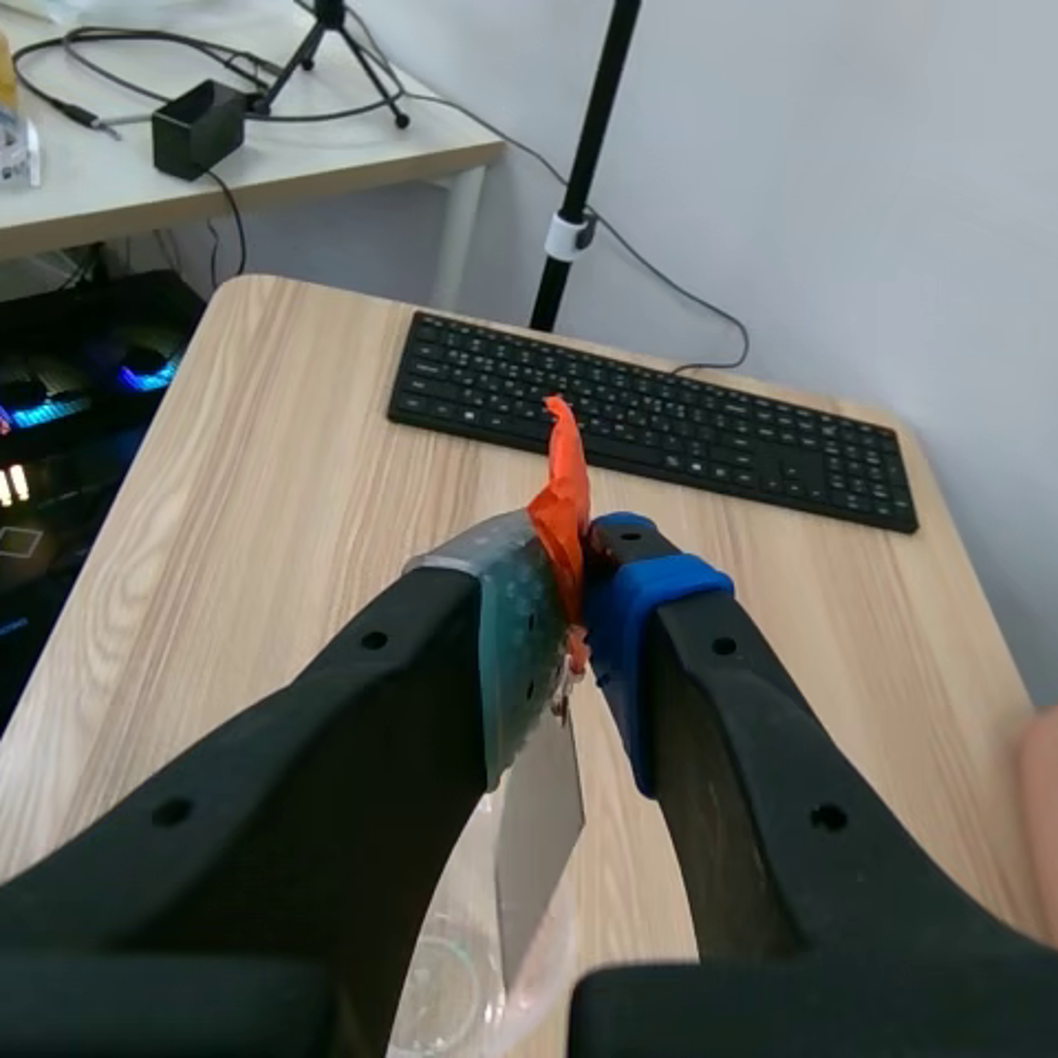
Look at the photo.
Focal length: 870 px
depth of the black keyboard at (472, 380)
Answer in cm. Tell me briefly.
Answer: Looking through the camera, the black keyboard at (472, 380) is about 62.4 centimetres away.
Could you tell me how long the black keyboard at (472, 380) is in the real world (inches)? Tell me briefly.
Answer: End to end, the black keyboard at (472, 380) spans about 16.0 inches.
